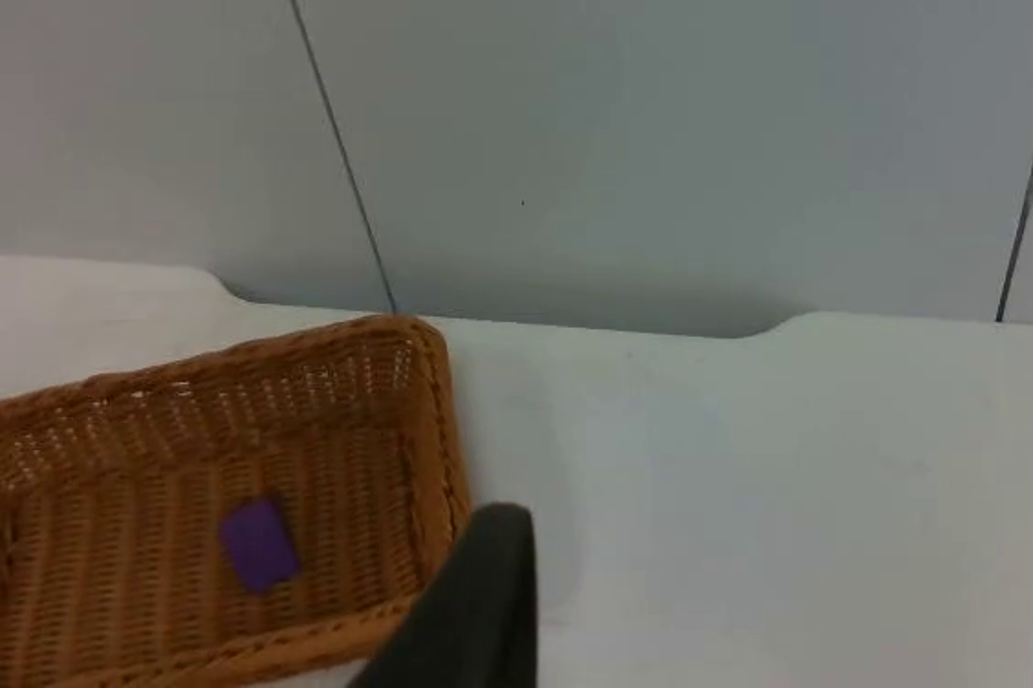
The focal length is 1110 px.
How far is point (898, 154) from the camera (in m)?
0.61
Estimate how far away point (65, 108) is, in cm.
72.2
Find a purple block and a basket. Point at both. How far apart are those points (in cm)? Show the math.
Purple block: at (259, 544), depth: about 59.9 cm
Basket: at (110, 615), depth: about 60.5 cm
Gap across the image: about 9.0 cm
Depth gap = 60.5 - 59.9 = 0.6 cm
Straight-line distance = sqrt(gap across the image^2 + depth gap^2) = sqrt(9.0^2 + 0.6^2) = 9.0 cm
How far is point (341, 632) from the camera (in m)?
0.52
